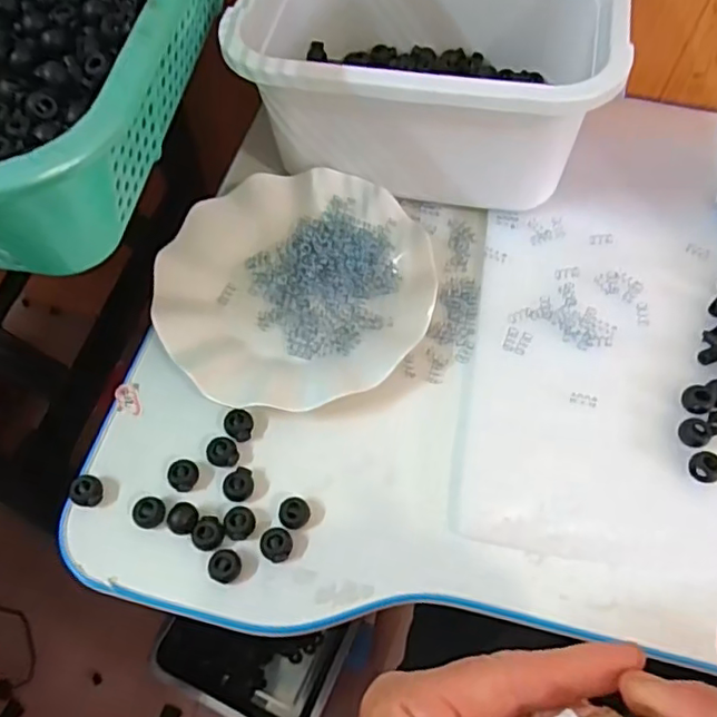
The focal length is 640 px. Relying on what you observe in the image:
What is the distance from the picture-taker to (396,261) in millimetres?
440

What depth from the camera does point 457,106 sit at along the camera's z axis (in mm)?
389

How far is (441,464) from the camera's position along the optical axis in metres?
0.39

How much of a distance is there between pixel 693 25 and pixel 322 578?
19.55 inches

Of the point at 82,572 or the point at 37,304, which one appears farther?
the point at 37,304

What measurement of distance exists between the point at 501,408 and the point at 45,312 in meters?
1.08

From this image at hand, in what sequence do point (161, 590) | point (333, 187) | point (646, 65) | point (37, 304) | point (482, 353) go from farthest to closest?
point (37, 304)
point (646, 65)
point (333, 187)
point (482, 353)
point (161, 590)

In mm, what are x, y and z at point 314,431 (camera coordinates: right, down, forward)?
(-28, 46, 407)

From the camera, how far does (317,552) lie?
36.6 cm

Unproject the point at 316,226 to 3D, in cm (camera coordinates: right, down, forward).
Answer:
(-3.0, -9.4, 46.1)

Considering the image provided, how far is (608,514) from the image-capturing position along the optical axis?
0.37 meters

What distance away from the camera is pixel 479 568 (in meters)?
0.36

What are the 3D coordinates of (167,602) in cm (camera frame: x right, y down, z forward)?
(-10.5, 13.5, 35.5)

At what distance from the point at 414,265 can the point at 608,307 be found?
13.5 centimetres

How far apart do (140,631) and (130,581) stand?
2.139ft

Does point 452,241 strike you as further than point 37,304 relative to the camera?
No

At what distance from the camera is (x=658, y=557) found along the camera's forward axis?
0.36 meters

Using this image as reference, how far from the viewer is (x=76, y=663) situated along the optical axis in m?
0.93

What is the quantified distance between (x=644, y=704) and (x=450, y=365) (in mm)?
243

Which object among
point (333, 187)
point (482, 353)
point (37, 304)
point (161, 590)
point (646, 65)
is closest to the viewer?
point (161, 590)

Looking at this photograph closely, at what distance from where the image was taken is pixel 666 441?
1.271 feet

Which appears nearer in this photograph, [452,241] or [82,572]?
[82,572]

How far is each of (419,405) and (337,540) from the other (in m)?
0.10
